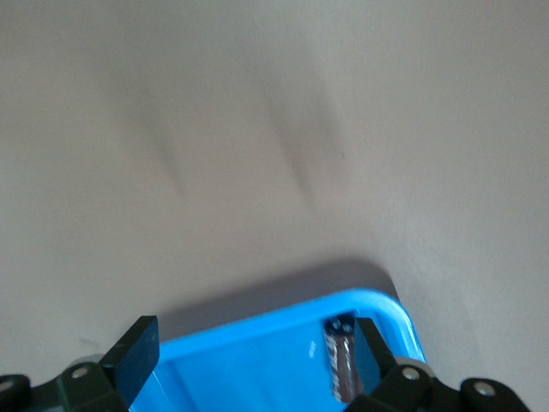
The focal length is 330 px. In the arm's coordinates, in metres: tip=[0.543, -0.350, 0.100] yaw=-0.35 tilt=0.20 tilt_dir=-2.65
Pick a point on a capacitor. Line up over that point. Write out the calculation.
Capacitor: pixel (342, 360)
Where the gripper would land: (282, 255)
Error right in the image ≈ 0.048 m
Error up in the image ≈ -0.070 m
Image right, in the arm's axes = (cos(yaw), sin(yaw)) = (cos(-0.35), sin(-0.35)) = (0.939, -0.343)
Image up, in the arm's axes = (-sin(yaw), cos(yaw)) = (0.343, 0.939)
Move = error right × image right + error up × image up = 0.048 × (0.939, -0.343) + (-0.070) × (0.343, 0.939) = (0.021, -0.082) m
Target = tip + move = (0.543, -0.350) + (0.021, -0.082) = (0.564, -0.432) m
Length of the move = √(0.021² + (-0.082)²) = 0.085 m
Lined up to begin with (within 0.02 m)? 0.085 ≥ 0.02, so no
